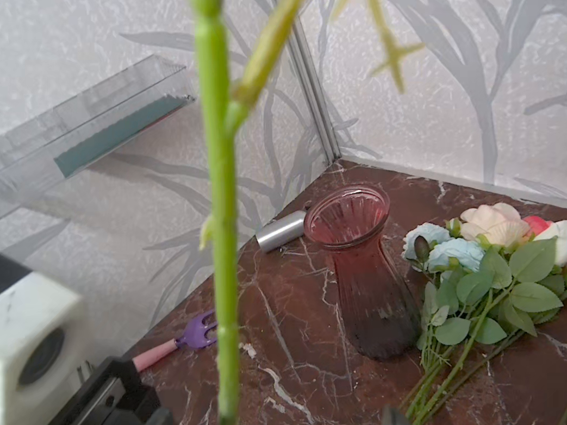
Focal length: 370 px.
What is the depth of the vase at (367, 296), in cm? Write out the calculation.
True span ≈ 21.8 cm
Opposite edges: (339, 189), (384, 359)
Span in the image = √((384 - 339)² + (359 - 189)²) = 176 px
Distance from the camera = focal length × true span / span in the image = 370 × 21.8 / 176 = 45.8 cm
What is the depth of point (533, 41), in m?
0.51
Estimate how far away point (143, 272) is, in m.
0.77
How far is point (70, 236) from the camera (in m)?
0.68
